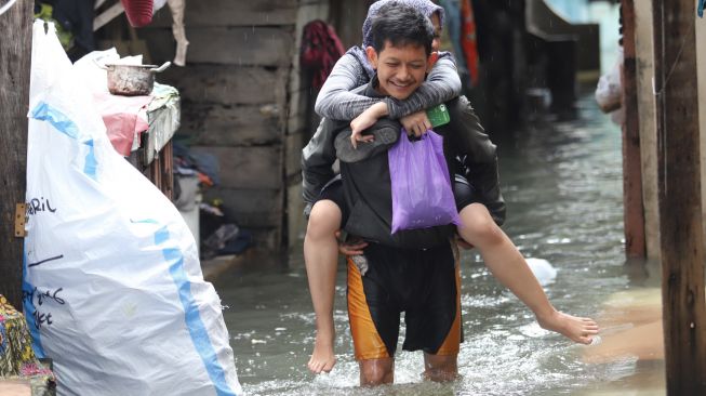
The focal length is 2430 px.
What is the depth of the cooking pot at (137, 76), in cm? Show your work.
Edges: (104, 68), (169, 66)
Physical span ≈ 31.5 cm
Span in the image = √((169 - 104)² + (68 - 66)²) = 65 px
Depth = focal length · physical span / span in the image = 2430 · 31.5 / 65 = 1177.6 cm
